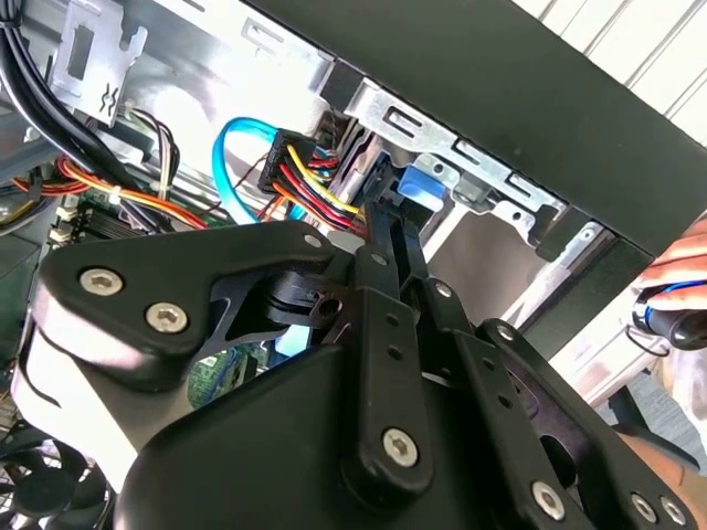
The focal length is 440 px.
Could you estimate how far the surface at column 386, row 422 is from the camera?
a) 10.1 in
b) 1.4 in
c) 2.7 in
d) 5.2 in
c)

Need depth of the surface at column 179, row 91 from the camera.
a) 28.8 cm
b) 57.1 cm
a)

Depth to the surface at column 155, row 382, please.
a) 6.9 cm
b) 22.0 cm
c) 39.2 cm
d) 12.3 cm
a)

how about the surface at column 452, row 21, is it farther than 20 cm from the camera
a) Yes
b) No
b)

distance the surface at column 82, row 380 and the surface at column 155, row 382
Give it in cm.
1.1 cm

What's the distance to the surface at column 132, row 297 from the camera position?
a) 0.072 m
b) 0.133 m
a)

